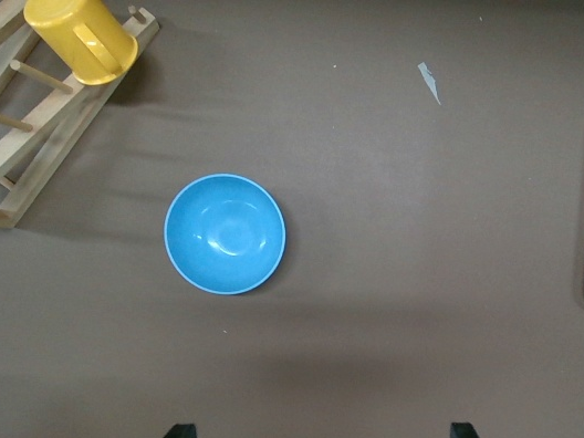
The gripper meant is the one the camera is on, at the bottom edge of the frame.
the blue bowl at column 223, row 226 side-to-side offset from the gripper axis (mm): 145 to the left
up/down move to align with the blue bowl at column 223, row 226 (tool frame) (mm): 84 up
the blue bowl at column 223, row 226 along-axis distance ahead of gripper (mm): 361
